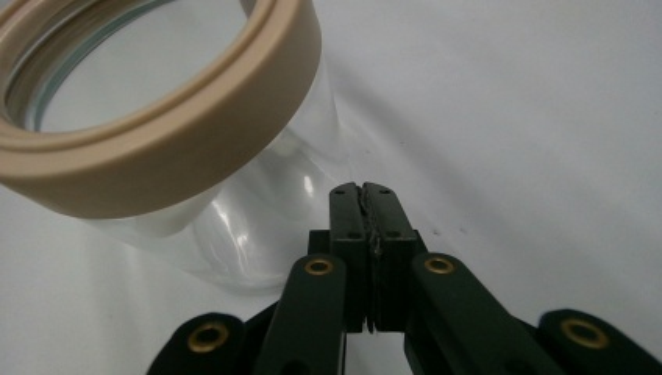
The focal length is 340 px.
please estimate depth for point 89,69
~22.5 cm.

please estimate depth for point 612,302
~11.1 cm.

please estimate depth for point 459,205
~13.7 cm.

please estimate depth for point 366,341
~11.9 cm.

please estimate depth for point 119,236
~15.7 cm.

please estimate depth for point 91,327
~14.0 cm.

